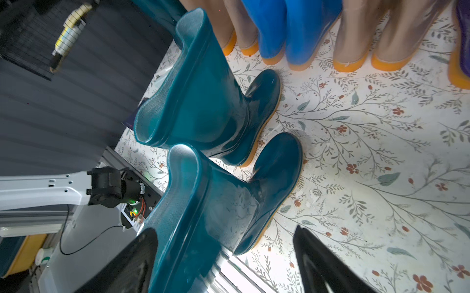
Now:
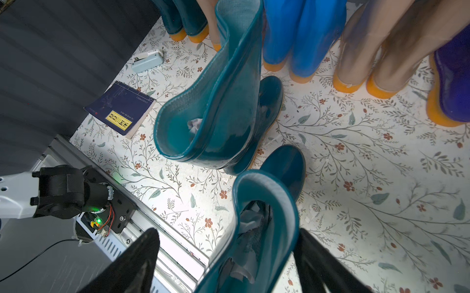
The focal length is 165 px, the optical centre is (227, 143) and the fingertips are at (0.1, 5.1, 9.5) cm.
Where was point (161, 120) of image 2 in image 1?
[140, 120]
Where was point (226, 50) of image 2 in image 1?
[182, 59]
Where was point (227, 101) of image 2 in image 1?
[188, 98]
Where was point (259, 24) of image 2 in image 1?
[206, 31]
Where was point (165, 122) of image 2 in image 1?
[144, 121]
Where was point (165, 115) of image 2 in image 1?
[143, 114]
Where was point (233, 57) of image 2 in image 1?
[184, 62]
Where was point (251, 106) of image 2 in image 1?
[223, 101]
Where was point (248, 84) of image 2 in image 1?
[209, 83]
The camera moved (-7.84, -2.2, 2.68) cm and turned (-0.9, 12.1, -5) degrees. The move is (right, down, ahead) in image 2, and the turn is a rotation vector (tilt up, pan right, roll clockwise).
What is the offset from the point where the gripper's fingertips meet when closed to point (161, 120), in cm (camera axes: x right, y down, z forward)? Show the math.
Match in image 1: (140, 120)
Lens distortion: small
Corrected for the turn = (140, 120) rotated by (0.9, -12.1, 5) degrees = (92, 103)
Parallax in x = 92 - 161 = -69 px
Pixels from centre = 92 - 227 = -135 px
Depth = (focal length * move right - pixels from centre * move ahead) / parallax = (165 * (-7.84) - (-135) * 2.68) / (-69) = (-1293.6 - (-361.8)) / (-69) = -931.8 / (-69) = 13.5 cm
Right of the camera ≈ -5.3 cm
Down from the camera ≈ -1.7 cm
Offset = (right, down, depth) - fingertips = (-5.3, -1.7, 13.5) - (0.1, 5.1, 9.5) = (-5.4, -6.8, 4.0) cm
Between the fingers? no
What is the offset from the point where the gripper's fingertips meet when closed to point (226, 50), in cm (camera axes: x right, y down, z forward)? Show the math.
Match in image 1: (182, 59)
Lens distortion: small
Corrected for the turn = (182, 59) rotated by (0.9, -12.1, 5) degrees = (150, 43)
Parallax in x = 150 - 226 = -76 px
Pixels from centre = 150 - 227 = -77 px
Depth = (focal length * move right - pixels from centre * move ahead) / parallax = (165 * (-7.84) - (-77) * 2.68) / (-76) = (-1293.6 - (-206.36)) / (-76) = -1087.24 / (-76) = 14.3 cm
Right of the camera ≈ -0.1 cm
Down from the camera ≈ -7.6 cm
Offset = (right, down, depth) - fingertips = (-0.1, -7.6, 14.3) - (0.1, 5.1, 9.5) = (-0.2, -12.7, 4.8) cm
Between the fingers? no
